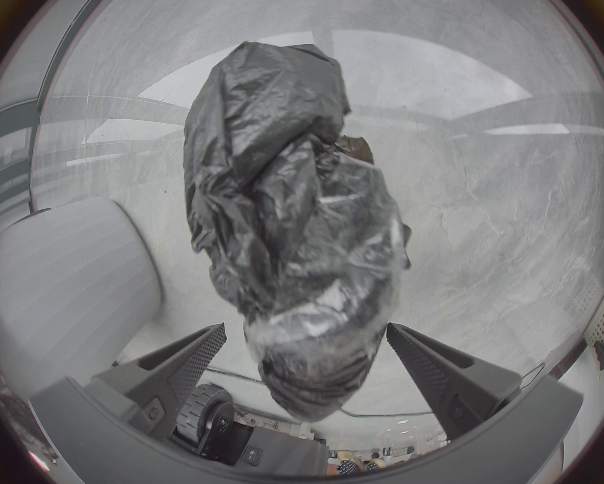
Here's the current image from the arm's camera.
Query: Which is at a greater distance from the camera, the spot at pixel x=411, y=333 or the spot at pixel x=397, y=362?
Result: The spot at pixel x=397, y=362
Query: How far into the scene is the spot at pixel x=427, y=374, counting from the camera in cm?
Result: 5.0 centimeters
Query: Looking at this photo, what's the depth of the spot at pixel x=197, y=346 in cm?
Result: 6.3 centimeters
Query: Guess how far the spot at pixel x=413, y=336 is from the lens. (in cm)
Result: 6.9 centimeters
